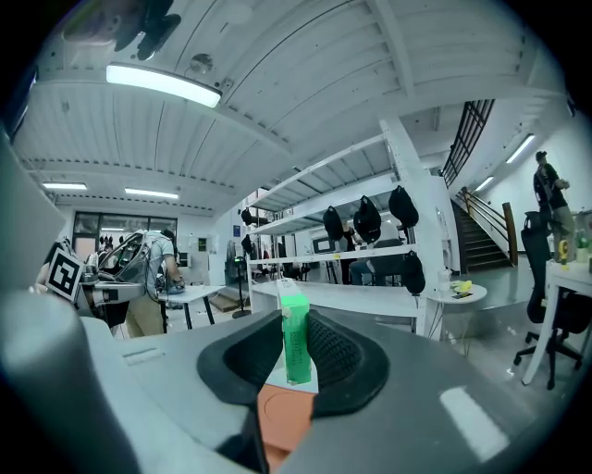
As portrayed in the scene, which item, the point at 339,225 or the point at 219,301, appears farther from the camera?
the point at 219,301

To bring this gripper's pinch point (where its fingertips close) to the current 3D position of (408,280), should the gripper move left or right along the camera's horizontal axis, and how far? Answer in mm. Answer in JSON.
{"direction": "right", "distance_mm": 672}

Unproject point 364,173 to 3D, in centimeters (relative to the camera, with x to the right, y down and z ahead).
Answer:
(77.4, -73.3, 135.9)

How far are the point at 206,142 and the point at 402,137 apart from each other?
266.0 centimetres

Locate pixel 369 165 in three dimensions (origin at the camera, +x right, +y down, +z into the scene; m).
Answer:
(0.748, -0.749, 1.200)

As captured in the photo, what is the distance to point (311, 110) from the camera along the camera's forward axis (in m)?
1.469

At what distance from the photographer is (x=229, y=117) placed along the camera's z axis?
4.166 feet

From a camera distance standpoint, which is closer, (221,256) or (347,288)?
(347,288)

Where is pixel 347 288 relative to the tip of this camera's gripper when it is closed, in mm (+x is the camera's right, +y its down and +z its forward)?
(588, 486, 1336)

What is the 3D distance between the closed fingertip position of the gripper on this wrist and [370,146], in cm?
127.7

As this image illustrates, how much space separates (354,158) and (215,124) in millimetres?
1904

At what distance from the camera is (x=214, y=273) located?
3902 mm

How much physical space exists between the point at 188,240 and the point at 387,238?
481.7 cm

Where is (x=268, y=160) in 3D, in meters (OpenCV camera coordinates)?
(-0.506, -1.531, 2.450)

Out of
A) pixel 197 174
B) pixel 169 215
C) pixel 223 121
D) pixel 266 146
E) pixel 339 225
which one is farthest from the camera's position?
pixel 169 215

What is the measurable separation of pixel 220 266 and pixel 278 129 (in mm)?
4053

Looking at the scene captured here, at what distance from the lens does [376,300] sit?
3.206ft

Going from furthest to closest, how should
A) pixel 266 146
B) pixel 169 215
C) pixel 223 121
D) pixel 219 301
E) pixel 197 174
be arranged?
pixel 169 215 → pixel 219 301 → pixel 197 174 → pixel 266 146 → pixel 223 121

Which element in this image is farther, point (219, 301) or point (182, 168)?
point (219, 301)

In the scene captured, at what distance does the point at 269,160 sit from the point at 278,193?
1.221 metres

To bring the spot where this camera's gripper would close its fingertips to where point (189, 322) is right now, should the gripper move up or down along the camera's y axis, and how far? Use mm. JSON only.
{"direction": "down", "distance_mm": 705}

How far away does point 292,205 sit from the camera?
7.303 ft

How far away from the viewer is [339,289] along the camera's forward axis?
1.445 m

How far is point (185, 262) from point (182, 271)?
27.4cm

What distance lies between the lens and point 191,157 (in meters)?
1.956

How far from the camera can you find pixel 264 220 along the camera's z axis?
6596mm

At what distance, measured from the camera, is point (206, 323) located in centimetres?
191.6
